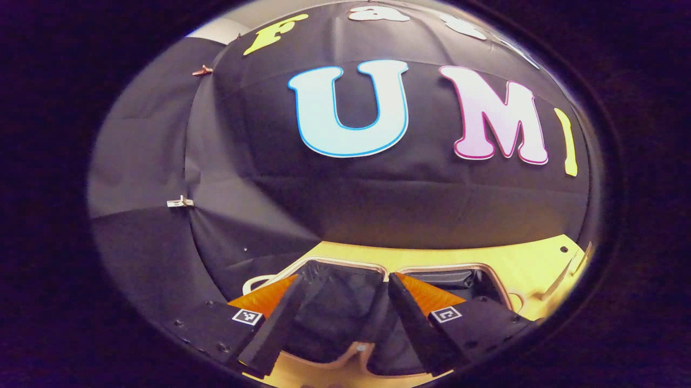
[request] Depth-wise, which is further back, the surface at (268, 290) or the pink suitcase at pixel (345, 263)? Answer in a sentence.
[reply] The farther one is the pink suitcase at pixel (345, 263).
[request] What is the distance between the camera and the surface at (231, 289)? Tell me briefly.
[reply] Roughly 448 mm.
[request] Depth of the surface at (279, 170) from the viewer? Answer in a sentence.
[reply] It's roughly 493 mm from the lens.
